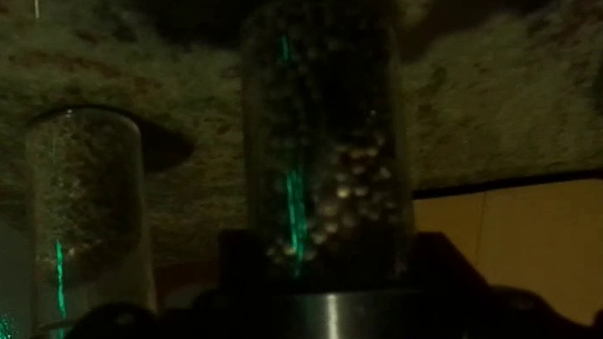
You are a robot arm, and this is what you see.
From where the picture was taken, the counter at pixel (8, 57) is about 18.0 centimeters away.
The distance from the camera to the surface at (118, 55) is 19.0 centimeters.
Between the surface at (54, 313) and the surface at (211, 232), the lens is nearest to the surface at (54, 313).
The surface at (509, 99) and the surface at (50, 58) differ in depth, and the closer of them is the surface at (50, 58).
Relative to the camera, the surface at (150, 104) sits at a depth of 22.2 centimeters.
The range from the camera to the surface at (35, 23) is 16.7 centimeters.
